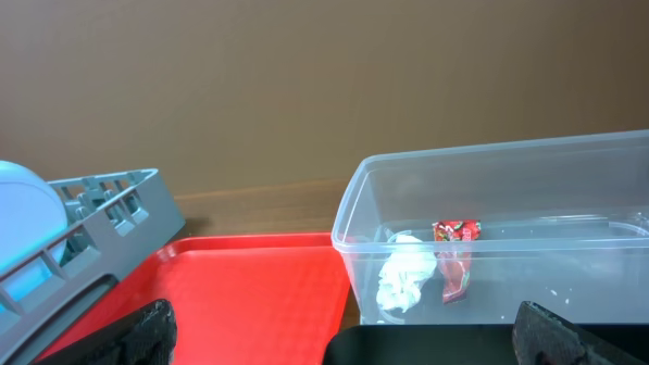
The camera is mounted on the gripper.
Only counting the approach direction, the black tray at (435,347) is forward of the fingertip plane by 0.123 metres.
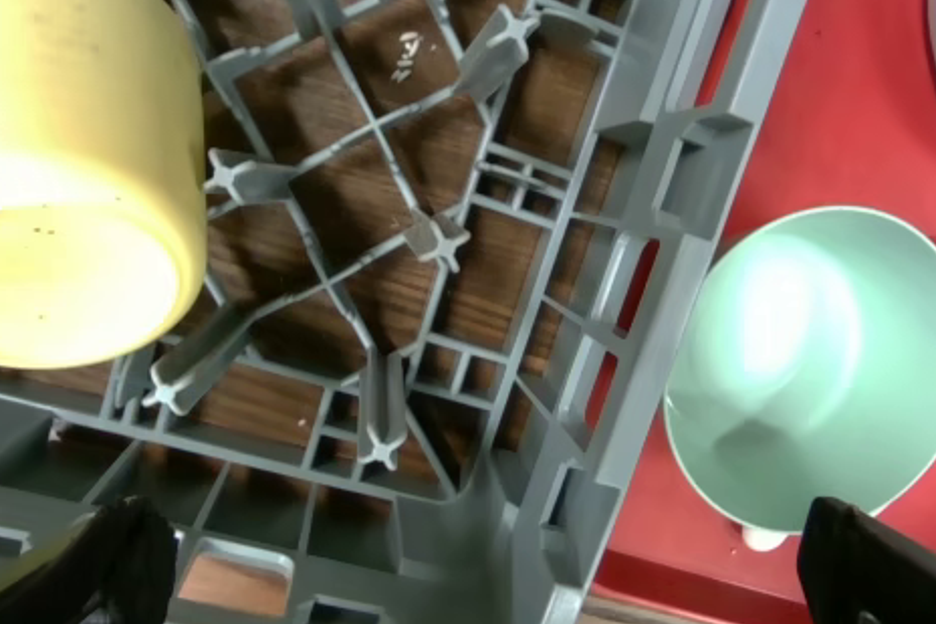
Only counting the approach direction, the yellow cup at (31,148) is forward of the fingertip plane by 0.044 metres.
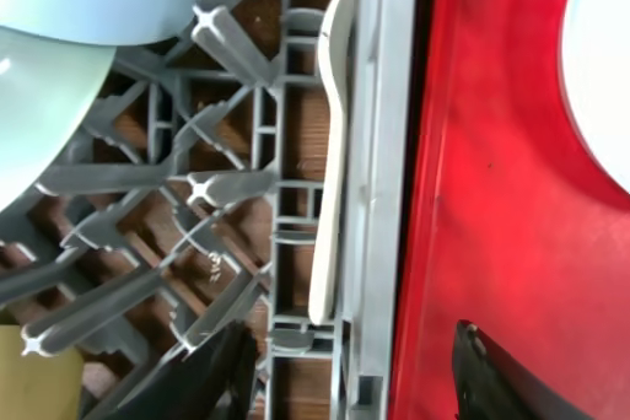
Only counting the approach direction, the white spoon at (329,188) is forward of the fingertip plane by 0.080 metres.
